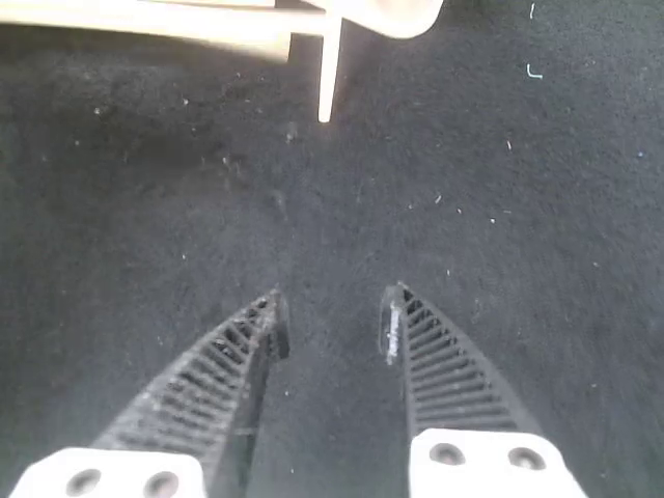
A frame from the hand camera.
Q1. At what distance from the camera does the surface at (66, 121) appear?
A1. 0.189 metres

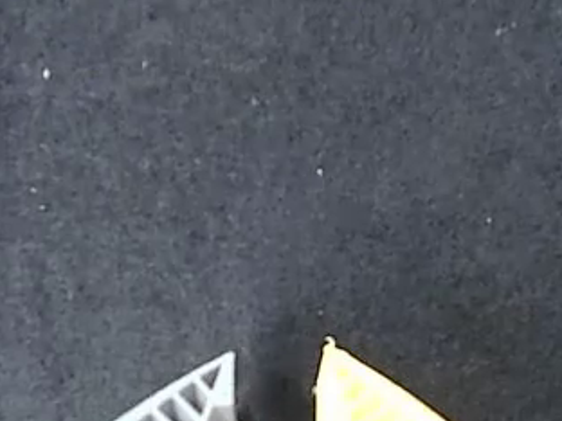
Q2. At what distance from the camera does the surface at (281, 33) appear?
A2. 0.120 metres

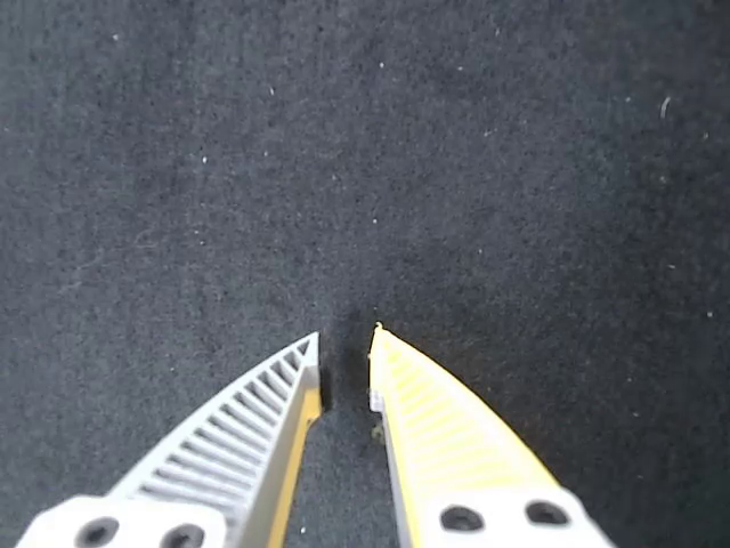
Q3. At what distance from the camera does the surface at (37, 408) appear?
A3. 0.138 metres

